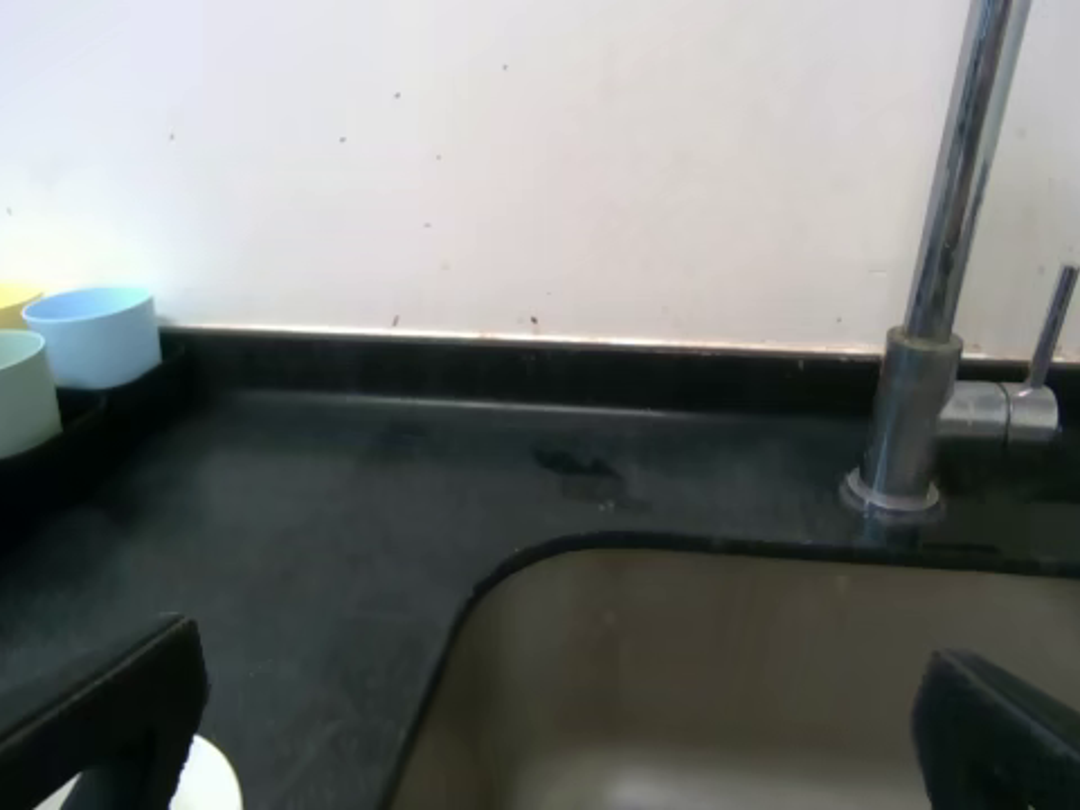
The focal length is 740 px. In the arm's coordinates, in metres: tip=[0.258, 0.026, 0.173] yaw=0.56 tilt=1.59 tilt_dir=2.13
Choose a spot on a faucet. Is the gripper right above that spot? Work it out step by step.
Faucet: pixel (930, 406)
Spot straight below the gripper: below the picture
Offset right in the picture ≈ 0.181 m
Offset up in the picture ≈ 0.269 m
Picture right, in the arm's axes = (cos(yaw), sin(yaw)) = (cos(0.56), sin(0.56)) = (0.847, 0.531)
Picture up, in the arm's axes = (-sin(yaw), cos(yaw)) = (-0.531, 0.847)
Move = offset right × picture right + offset up × picture up = 0.181 × (0.847, 0.531) + 0.269 × (-0.531, 0.847) = (0.010, 0.324) m
Target = tip + move = (0.258, 0.026) + (0.010, 0.324) = (0.268, 0.350) m
Length of the move = √(0.010² + 0.324²) = 0.324 m
Lined up (within 0.02 m)? 0.324 ≥ 0.02, so no
